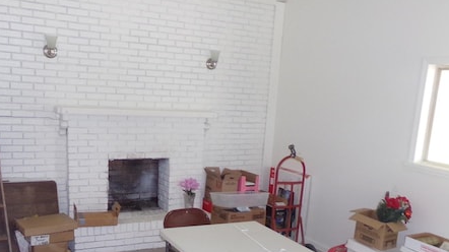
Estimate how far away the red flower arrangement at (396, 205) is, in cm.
392.7
